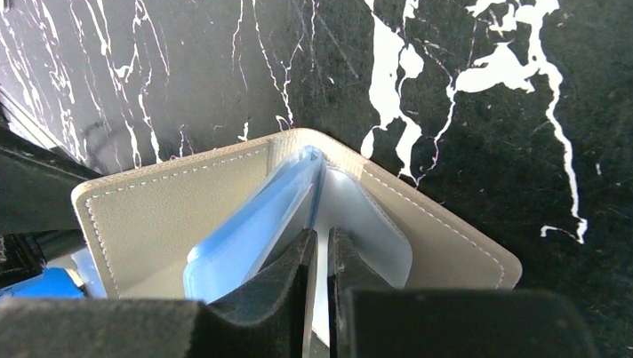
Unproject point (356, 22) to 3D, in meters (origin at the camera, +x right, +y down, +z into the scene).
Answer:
(0.012, -0.046, 0.115)

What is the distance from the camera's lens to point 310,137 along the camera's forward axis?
144 millimetres

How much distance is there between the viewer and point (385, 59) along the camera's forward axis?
0.112 m

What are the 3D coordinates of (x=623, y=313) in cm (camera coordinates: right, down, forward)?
(7.7, 3.4, 9.0)

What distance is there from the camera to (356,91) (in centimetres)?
12.4

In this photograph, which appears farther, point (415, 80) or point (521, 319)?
point (415, 80)

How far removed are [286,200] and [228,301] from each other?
5.4cm

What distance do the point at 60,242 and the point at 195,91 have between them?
27.8 cm

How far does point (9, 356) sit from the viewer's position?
3.1 centimetres

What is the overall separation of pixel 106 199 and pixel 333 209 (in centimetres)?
7.4

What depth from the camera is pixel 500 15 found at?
0.285 ft

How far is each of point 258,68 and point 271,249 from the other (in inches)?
3.01

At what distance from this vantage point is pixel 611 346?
95 mm

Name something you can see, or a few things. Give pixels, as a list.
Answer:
- bluish clear sleeves [248, 232]

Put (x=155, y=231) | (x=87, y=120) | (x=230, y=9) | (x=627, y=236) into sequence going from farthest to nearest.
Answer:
(x=87, y=120), (x=230, y=9), (x=155, y=231), (x=627, y=236)

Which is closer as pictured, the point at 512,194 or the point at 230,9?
the point at 512,194

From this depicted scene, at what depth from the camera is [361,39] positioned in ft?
0.380

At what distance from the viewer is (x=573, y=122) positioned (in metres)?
0.084
